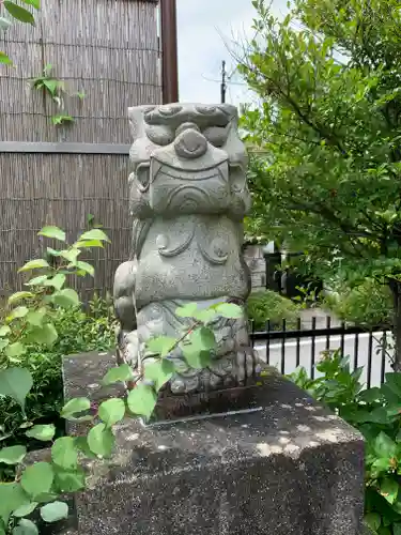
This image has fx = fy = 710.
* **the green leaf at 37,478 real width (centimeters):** 5.4
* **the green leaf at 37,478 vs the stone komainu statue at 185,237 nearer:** green leaf
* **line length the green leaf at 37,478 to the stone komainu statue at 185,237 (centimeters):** 67.0
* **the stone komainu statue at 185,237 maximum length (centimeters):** 68.0
